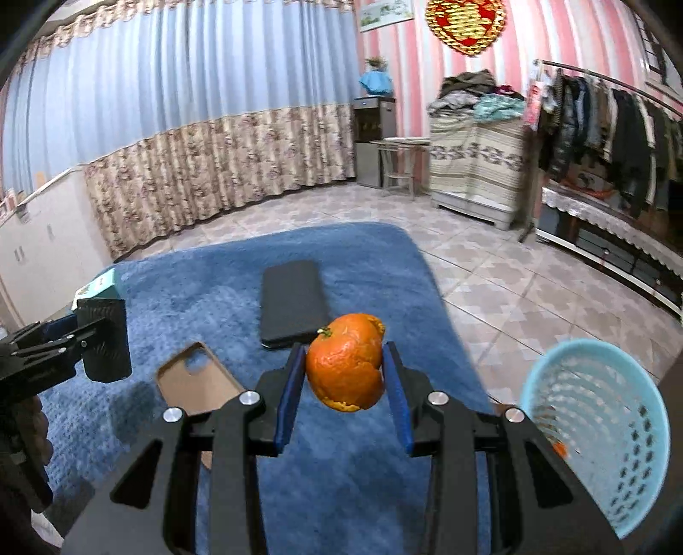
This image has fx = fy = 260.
Query: distance camera the surface at (167, 259)
Result: 17 in
Query: distance camera the surface at (485, 169)
Result: 61 in
Query: distance camera the surface at (149, 341)
Result: 11 in
Query: distance camera the surface at (526, 317)
Result: 36 in
Query: distance camera the surface at (529, 290)
Result: 42 in
Query: distance camera the surface at (123, 302)
Result: 7 in
Query: The surface at (452, 116) is how far from the camera?
Result: 60 in
